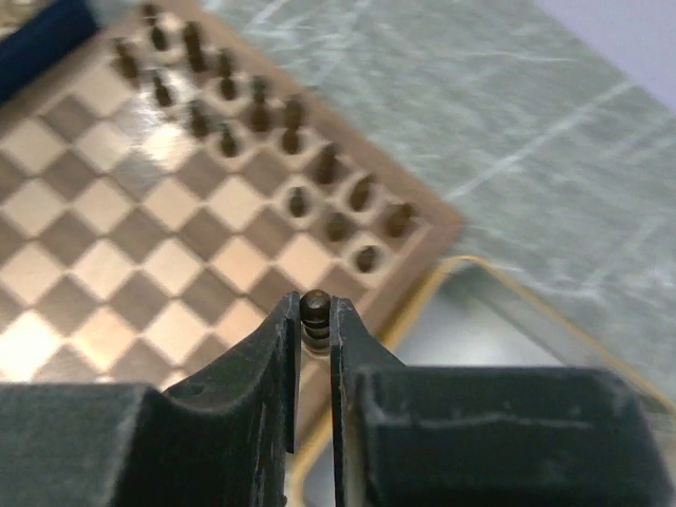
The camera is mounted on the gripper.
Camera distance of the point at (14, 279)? 277 millimetres
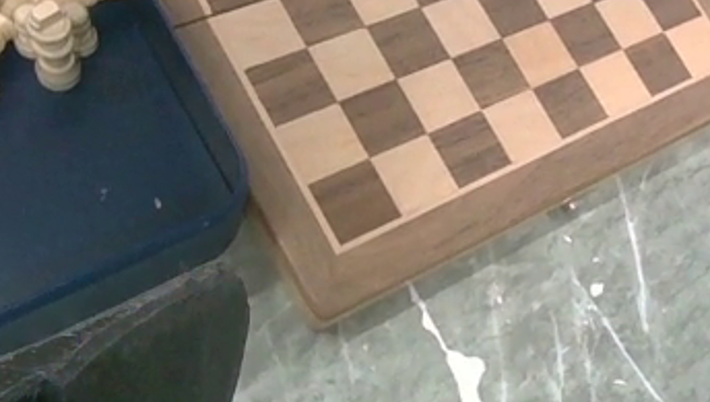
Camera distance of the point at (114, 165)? 406 millimetres
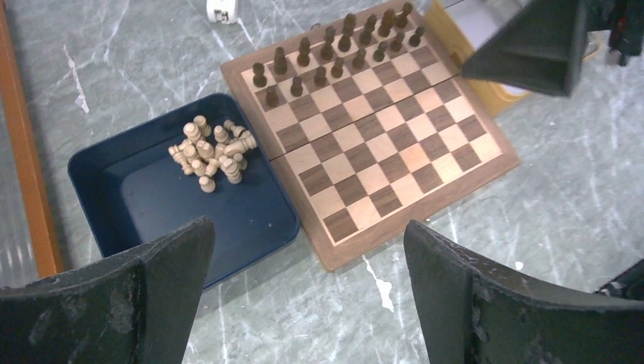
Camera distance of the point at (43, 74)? 408 millimetres
